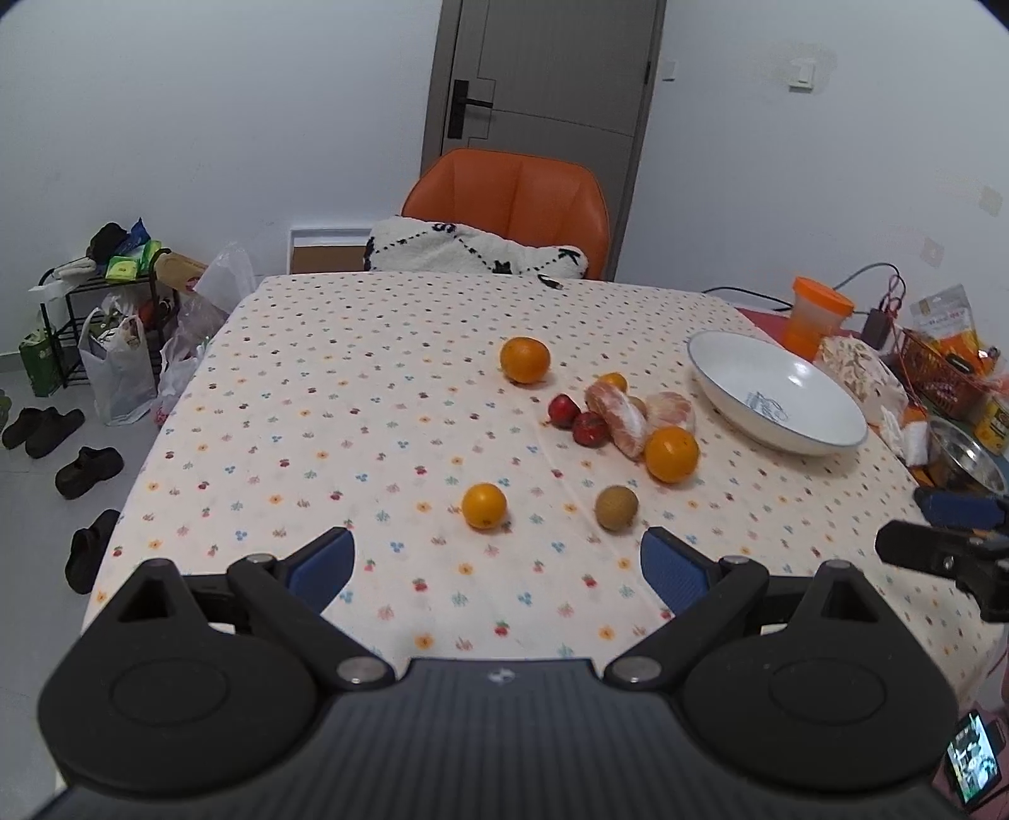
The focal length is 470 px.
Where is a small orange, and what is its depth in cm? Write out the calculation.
Location: (523, 357)
Edges: (500, 360), (550, 360)
Size in pixels = 550 - 500 = 50 px
Actual size ~ 4.1 cm
Distance from the camera = focal length * actual size / size in pixels = 470 * 4.1 / 50 = 38.5 cm
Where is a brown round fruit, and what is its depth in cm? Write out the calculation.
Location: (618, 502)
Edges: (610, 530), (621, 485)
Size in pixels = sqrt((621 - 610)**2 + (530 - 485)**2) = 46 px
Actual size ~ 2.7 cm
Distance from the camera = focal length * actual size / size in pixels = 470 * 2.7 / 46 = 27.6 cm
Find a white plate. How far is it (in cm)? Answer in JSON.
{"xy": [769, 391], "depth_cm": 44.6}
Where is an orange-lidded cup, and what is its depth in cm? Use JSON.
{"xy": [821, 308], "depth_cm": 52.9}
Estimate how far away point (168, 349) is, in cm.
143.4
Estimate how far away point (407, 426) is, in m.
0.328
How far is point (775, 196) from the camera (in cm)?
105.5
